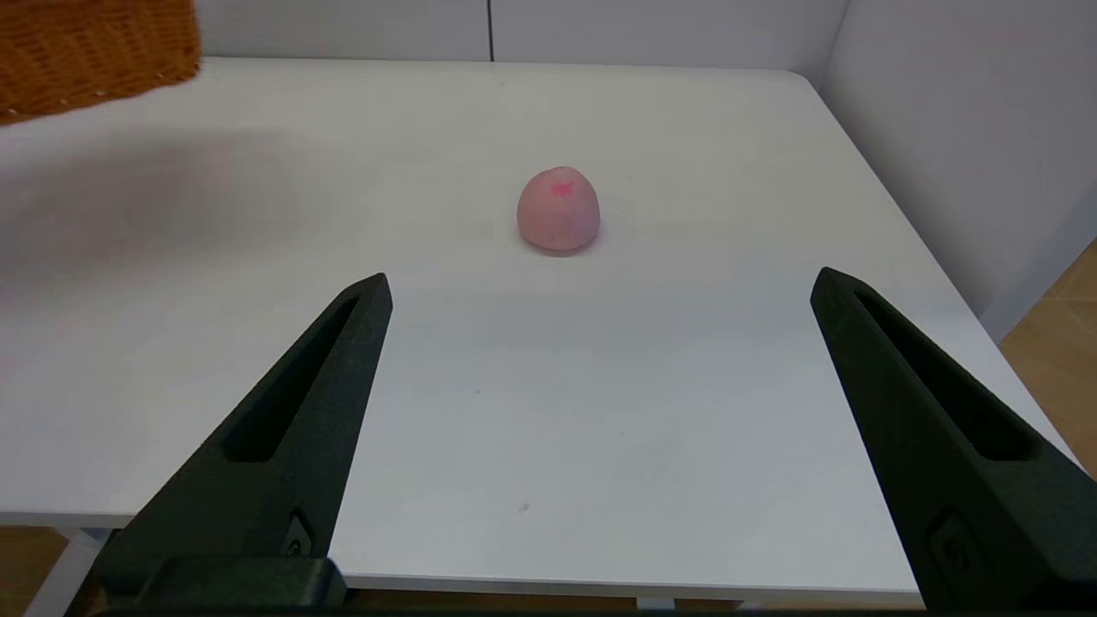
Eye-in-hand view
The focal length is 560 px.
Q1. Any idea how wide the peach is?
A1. around 5.8 centimetres

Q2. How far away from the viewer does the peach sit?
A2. around 37.2 centimetres

